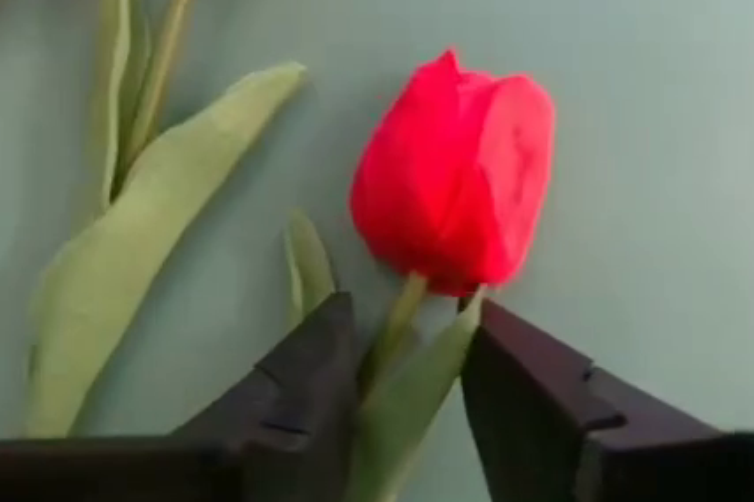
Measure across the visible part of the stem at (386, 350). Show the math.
Actual span ≈ 2.4 cm
Edge pixels: (365, 394), (423, 278)
Span in pixels = √((423 − 365)² + (394 − 278)²) = 130 px
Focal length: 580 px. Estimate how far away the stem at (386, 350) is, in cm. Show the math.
Depth = focal length × actual span ÷ span in pixels = 580 × 2.4 ÷ 130 = 10.7 cm
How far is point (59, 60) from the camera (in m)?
0.124
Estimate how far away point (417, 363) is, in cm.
9.7
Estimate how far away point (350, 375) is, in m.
0.091
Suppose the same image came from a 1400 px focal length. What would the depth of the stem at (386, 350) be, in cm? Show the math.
Depth = focal length × actual span ÷ span in pixels = 1400 × 2.4 ÷ 130 = 25.8 cm
